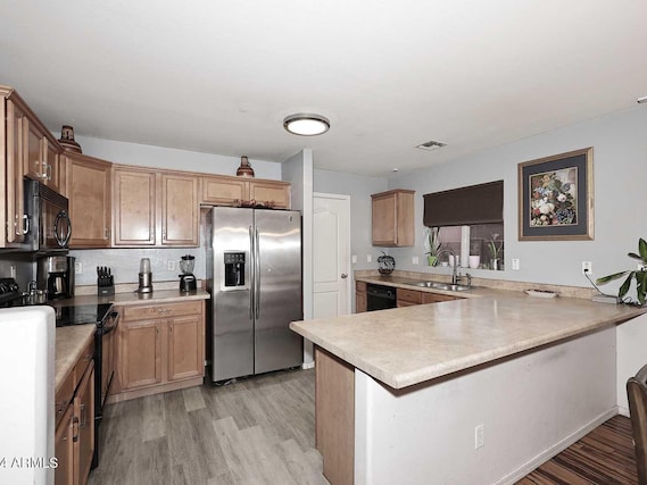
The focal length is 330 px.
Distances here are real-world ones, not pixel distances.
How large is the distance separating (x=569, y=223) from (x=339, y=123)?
2.29m

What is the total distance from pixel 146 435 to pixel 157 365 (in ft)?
2.46

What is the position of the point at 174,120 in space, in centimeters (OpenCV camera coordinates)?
(-128, -106, 291)

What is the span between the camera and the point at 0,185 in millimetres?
1685

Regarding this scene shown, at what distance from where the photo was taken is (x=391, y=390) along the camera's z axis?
57.5 inches

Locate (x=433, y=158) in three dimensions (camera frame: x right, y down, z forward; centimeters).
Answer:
(139, -106, 405)

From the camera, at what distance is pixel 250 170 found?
3888 millimetres

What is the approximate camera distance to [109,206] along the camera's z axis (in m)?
3.28

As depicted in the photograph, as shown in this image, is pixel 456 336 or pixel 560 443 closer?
pixel 456 336

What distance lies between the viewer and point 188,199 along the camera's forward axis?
3.58 meters

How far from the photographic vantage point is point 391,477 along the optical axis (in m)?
1.44

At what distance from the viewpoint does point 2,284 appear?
2228mm

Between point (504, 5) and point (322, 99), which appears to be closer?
point (504, 5)

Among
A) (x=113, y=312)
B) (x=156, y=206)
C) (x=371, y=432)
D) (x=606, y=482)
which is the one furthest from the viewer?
(x=156, y=206)

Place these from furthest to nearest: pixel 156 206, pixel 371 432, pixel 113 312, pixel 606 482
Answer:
pixel 156 206 > pixel 113 312 > pixel 606 482 > pixel 371 432

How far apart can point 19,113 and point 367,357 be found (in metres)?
2.23

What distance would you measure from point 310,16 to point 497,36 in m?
0.96

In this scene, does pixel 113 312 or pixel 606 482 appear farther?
pixel 113 312

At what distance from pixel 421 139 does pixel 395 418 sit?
8.87 ft

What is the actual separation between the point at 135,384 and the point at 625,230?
14.4 feet

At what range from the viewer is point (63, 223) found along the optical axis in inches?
94.6

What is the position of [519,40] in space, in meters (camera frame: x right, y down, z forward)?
(1.03, -1.06, 1.67)

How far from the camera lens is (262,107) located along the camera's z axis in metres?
2.58
